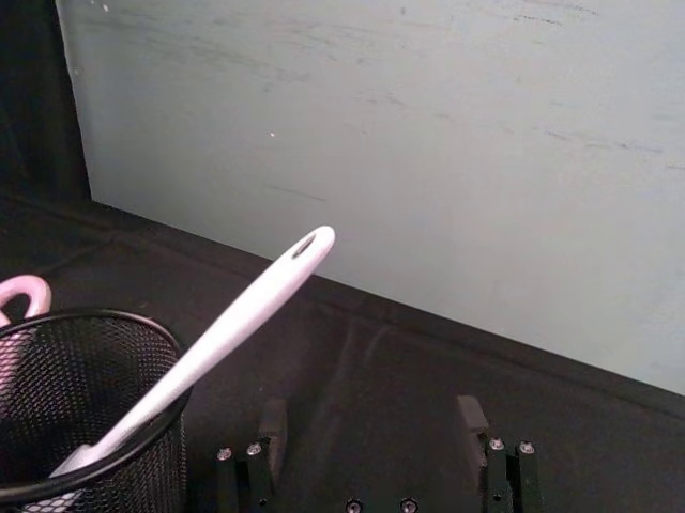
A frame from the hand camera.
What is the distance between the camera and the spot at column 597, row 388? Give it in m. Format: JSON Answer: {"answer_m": 0.343}
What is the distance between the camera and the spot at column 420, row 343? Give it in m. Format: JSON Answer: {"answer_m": 0.358}
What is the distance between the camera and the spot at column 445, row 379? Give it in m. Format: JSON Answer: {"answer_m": 0.328}
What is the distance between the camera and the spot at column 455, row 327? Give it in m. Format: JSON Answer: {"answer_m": 0.382}
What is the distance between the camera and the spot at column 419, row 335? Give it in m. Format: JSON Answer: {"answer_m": 0.367}
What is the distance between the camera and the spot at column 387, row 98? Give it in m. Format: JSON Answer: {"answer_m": 0.619}
